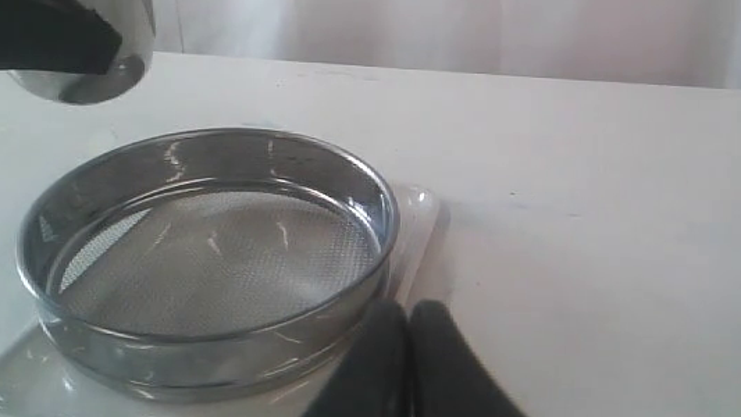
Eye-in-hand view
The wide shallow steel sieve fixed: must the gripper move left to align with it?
yes
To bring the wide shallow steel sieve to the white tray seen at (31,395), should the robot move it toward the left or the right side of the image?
left
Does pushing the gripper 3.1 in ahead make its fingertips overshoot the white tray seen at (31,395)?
no
